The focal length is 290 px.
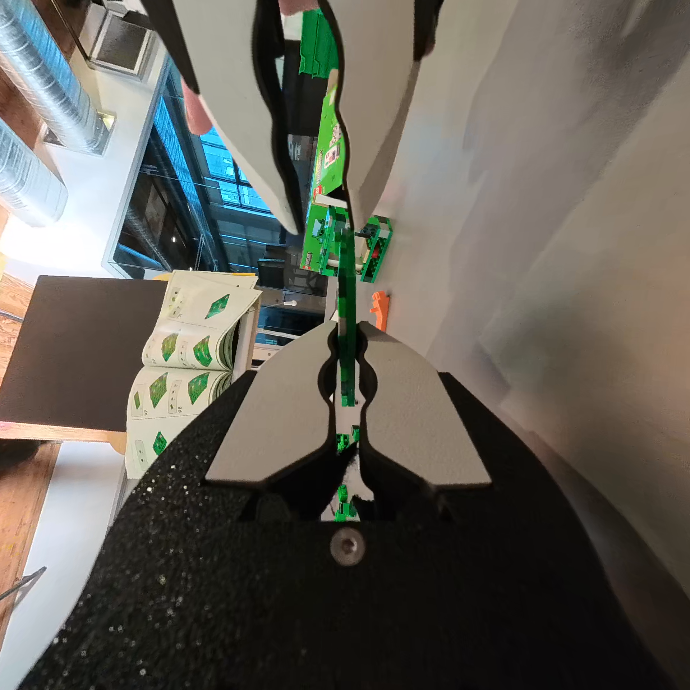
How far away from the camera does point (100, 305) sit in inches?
22.11

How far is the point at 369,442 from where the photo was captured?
0.072 meters

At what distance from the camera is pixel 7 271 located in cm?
270.2

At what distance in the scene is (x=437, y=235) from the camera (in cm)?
19.7

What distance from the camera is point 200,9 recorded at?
0.277ft

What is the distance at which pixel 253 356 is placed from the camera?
3.973m

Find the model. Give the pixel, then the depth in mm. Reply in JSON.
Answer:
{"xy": [373, 250], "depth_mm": 312}

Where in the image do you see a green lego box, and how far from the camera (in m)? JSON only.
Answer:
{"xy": [330, 149], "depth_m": 0.470}

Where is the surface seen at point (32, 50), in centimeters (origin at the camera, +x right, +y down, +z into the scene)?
(-211.2, -199.0, 195.6)

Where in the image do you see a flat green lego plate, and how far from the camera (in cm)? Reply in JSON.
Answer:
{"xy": [346, 298], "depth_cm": 10.3}

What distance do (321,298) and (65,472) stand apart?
3.494 m

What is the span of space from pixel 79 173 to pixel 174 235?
2420 millimetres

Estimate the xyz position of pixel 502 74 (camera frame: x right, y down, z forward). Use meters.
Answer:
(0.082, -0.140, 0.149)

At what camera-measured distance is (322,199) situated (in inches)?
18.33

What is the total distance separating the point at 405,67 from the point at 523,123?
77 mm

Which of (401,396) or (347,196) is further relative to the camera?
(347,196)

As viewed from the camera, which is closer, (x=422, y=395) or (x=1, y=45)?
(x=422, y=395)

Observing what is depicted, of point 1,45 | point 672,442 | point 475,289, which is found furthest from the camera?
point 1,45

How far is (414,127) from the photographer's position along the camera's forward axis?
0.268 m

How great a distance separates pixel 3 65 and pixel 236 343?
318.8 cm

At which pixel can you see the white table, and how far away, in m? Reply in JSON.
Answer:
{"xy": [523, 261], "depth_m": 0.121}
